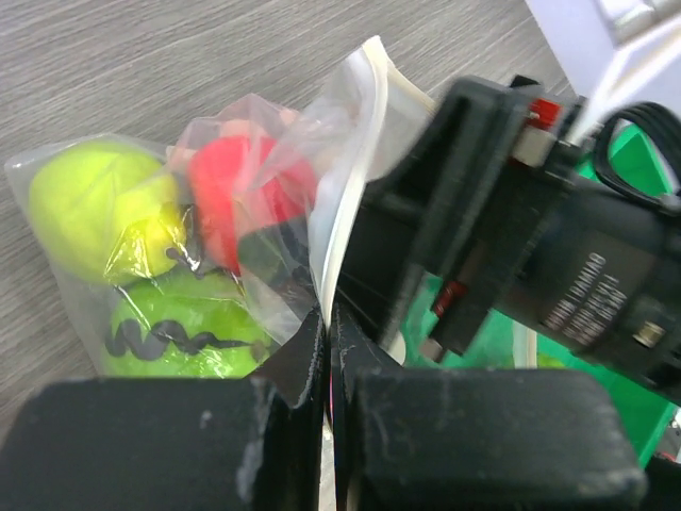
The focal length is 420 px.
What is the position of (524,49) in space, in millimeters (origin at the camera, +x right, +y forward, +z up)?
(204, 463, 233)

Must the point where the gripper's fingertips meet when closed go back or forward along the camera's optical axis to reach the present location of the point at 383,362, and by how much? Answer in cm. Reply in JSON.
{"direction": "back", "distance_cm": 5.8}

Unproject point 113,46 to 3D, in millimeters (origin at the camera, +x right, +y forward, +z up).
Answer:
(-147, 265, 136)

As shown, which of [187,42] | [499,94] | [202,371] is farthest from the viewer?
[187,42]

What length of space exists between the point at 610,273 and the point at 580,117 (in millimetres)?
47

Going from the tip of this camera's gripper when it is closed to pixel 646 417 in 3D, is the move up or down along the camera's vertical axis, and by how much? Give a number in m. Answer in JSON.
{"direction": "down", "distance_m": 0.135}

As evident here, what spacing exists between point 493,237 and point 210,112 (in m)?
0.233

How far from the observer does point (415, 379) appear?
3.4 centimetres

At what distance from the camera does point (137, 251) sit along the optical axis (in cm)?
21.5

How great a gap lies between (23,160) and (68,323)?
3.79 inches

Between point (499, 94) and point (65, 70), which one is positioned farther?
point (65, 70)

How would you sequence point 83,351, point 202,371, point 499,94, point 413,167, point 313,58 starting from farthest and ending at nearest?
point 313,58, point 83,351, point 202,371, point 413,167, point 499,94

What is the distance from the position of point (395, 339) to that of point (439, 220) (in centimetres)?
4.7

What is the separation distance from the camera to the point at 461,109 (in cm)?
10.4

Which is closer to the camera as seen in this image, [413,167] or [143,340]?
[413,167]

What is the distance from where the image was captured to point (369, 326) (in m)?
0.142

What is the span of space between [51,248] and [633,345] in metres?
0.267

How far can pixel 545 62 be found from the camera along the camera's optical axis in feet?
1.571

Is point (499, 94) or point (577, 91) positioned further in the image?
point (577, 91)

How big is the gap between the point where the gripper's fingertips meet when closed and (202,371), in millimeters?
102

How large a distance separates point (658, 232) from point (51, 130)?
0.300 meters

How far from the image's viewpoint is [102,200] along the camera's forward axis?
212 mm

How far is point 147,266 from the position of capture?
8.54 inches

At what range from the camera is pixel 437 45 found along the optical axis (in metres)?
0.401

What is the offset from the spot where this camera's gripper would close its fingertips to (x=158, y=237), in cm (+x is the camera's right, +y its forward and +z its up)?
(-9.3, 7.0, 2.9)

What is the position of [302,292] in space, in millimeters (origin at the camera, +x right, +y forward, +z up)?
(-15, 166, -14)

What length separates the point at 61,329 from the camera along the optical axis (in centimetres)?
23.4
